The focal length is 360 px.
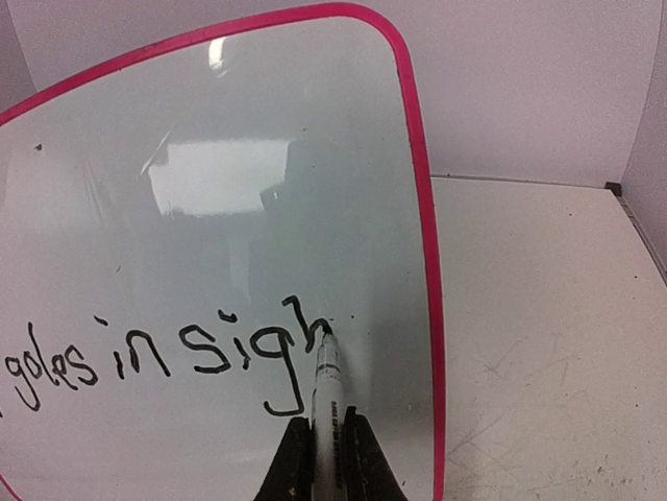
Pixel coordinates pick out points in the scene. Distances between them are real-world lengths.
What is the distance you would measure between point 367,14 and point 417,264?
9.9cm

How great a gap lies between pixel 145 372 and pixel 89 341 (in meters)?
0.03

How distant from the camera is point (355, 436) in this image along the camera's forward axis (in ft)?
0.27

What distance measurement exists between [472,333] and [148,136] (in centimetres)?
29.7

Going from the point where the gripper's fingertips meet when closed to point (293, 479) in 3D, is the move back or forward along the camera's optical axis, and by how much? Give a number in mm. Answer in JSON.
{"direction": "back", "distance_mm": 30}

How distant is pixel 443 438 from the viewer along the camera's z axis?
0.524ft

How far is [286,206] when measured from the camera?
0.13m

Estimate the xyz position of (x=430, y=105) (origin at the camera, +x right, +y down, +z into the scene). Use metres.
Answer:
(0.148, -0.206, 0.466)

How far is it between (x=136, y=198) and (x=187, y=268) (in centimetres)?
3.5

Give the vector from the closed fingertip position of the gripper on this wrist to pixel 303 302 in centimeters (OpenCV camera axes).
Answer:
(-1.1, -3.1, 4.8)

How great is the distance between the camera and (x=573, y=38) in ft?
1.10

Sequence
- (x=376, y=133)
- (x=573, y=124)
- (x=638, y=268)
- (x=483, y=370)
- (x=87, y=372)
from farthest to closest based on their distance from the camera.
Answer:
(x=573, y=124)
(x=638, y=268)
(x=483, y=370)
(x=87, y=372)
(x=376, y=133)

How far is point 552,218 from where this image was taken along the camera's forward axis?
1.324 feet

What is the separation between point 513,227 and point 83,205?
0.43 meters

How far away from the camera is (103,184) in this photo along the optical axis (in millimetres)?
127

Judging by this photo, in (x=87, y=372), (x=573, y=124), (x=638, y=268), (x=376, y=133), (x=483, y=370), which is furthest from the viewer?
(x=573, y=124)

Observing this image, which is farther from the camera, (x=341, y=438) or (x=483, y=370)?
(x=483, y=370)

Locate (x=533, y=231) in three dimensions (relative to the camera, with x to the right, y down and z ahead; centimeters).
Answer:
(25.4, -2.5, 39.1)

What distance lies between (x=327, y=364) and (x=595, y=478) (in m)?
0.25

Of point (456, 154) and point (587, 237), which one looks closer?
point (587, 237)

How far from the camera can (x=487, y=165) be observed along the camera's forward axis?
50.6cm

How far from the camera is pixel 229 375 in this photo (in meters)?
0.15

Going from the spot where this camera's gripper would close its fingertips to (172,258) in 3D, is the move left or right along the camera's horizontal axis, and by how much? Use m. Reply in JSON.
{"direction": "left", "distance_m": 0.064}

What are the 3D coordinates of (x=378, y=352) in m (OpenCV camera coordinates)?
(0.022, 0.043, 0.147)

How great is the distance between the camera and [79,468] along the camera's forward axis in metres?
0.17

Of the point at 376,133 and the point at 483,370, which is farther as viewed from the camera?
the point at 483,370

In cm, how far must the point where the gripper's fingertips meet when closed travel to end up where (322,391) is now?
1.4
